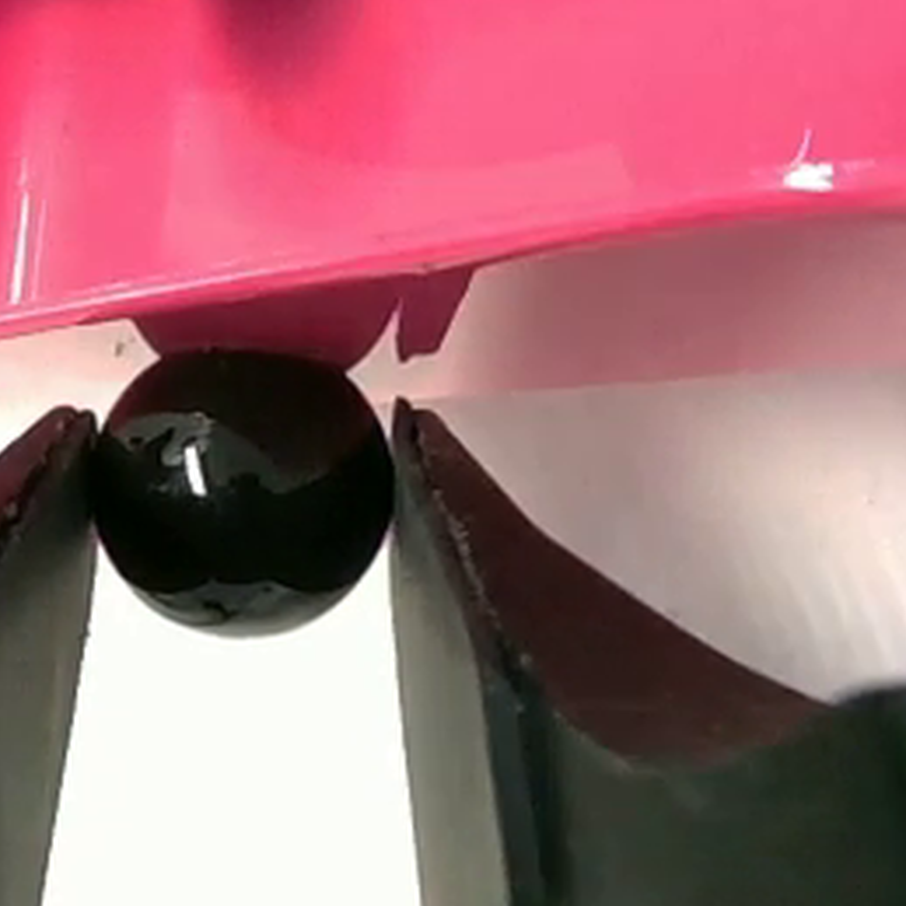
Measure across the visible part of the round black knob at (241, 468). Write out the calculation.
True span ≈ 2.7 cm
Edges: (241, 355), (241, 634)
Apparent span = 634 − 355 = 279 px
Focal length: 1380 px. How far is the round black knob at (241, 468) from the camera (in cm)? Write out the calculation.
Distance from the camera = focal length × true span ÷ apparent span = 1380 × 2.7 ÷ 279 = 13.4 cm
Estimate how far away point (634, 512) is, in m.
0.213
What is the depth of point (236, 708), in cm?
26.9
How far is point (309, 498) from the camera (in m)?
0.131
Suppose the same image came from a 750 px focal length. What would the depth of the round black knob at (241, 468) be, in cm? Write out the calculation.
Distance from the camera = focal length × true span ÷ apparent span = 750 × 2.7 ÷ 279 = 7.3 cm
